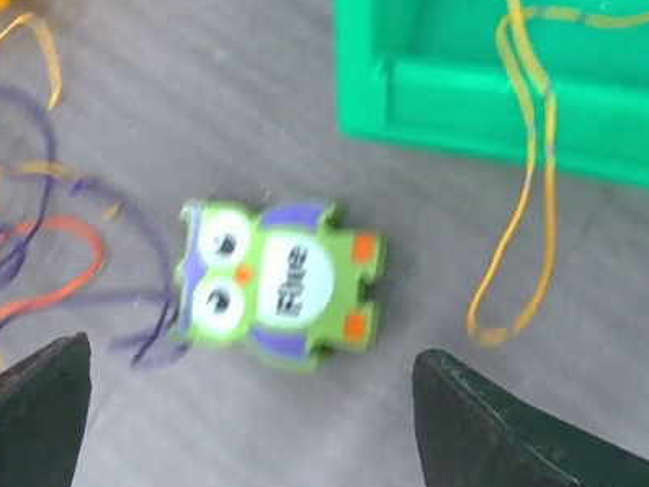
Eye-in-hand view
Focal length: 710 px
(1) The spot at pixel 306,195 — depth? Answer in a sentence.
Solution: It's about 9.9 in away.
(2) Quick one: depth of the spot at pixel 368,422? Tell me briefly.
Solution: Close to 9.5 in.
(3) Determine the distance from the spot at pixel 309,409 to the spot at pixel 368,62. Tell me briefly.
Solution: Roughly 4.7 in in a straight line.
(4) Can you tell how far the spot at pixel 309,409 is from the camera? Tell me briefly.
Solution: Estimated at 9.7 in.
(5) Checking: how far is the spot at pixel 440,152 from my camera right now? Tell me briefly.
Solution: 8.7 in.
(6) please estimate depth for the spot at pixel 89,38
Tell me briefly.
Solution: 10.8 in from the camera.
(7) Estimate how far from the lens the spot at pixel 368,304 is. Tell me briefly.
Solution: 8.9 in or so.
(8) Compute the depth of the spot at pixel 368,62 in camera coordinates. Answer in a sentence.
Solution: I'd say 7.8 in.
